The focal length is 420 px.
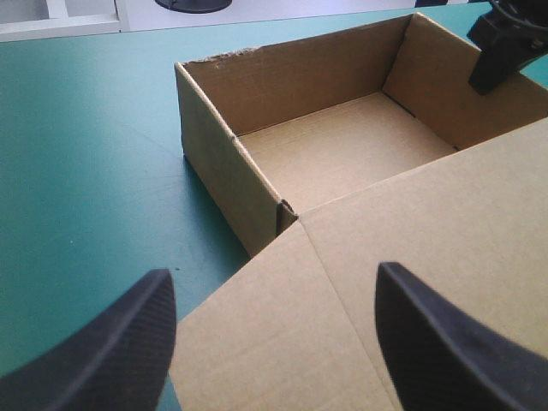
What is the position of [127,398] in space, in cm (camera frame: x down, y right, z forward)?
(4.3, -2.8, 8.5)

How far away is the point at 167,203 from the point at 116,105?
0.541ft

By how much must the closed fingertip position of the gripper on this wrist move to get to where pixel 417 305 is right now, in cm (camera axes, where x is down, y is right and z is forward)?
(-0.6, 3.0, -2.9)

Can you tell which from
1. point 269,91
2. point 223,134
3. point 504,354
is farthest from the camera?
point 269,91

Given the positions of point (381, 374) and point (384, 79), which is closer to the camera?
point (381, 374)

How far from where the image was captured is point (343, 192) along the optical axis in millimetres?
401

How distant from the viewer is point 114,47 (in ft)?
1.872

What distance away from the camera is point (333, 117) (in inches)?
19.05

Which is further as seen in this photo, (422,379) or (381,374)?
(381,374)

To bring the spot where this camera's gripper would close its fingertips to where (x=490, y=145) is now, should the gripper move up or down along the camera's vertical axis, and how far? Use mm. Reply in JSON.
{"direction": "up", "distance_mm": 57}

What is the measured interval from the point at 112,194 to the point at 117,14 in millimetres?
1774

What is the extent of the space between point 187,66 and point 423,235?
228mm

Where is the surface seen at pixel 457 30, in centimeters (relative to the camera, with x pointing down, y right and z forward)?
(-24.9, 30.2, 69.1)

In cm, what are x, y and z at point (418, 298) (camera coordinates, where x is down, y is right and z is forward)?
(2.5, 3.2, 9.4)

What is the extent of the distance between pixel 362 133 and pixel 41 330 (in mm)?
349

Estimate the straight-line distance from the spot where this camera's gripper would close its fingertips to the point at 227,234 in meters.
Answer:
0.239

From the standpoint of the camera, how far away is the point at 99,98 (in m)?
0.482

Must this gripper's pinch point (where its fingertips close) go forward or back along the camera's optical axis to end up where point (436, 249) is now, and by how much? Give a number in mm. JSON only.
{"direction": "forward", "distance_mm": 108}

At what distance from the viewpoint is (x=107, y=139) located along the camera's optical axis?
431 millimetres

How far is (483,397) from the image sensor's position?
63 mm

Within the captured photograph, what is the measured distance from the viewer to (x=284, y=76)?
1.375ft

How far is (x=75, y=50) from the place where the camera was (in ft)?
1.832

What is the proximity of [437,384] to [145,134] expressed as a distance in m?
0.406

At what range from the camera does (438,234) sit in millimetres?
234

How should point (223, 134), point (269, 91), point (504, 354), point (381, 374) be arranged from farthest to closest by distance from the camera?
point (269, 91) → point (223, 134) → point (381, 374) → point (504, 354)

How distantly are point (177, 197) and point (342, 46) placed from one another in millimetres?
225
